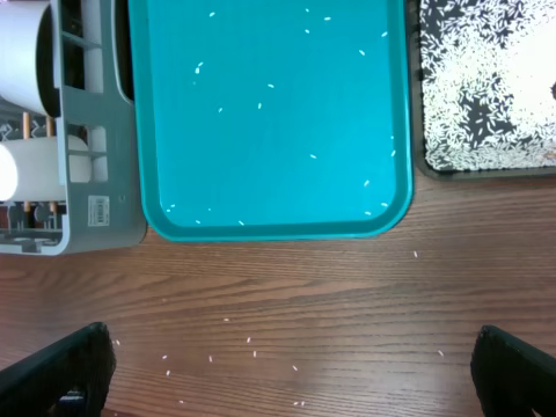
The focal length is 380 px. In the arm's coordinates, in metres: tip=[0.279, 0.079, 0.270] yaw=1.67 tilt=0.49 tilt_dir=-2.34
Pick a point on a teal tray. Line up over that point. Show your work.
Teal tray: pixel (272, 77)
Spot straight below the gripper: (387, 230)
Gap right in the picture ≈ -0.120 m
Gap up in the picture ≈ 0.152 m
Picture right, in the arm's axes = (cos(yaw), sin(yaw)) = (cos(1.67), sin(1.67)) = (-0.099, 0.995)
Picture up, in the arm's axes = (-sin(yaw), cos(yaw)) = (-0.995, -0.099)
Move = gap right × picture right + gap up × picture up = -0.120 × (-0.099, 0.995) + 0.152 × (-0.995, -0.099) = (-0.139, -0.134) m
Target = tip + move = (0.279, 0.079) + (-0.139, -0.134) = (0.140, -0.055) m
Distance to move = √((-0.139)² + (-0.134)²) = 0.193 m
Lined up before moving (within 0.02 m)? 0.193 ≥ 0.02, so no
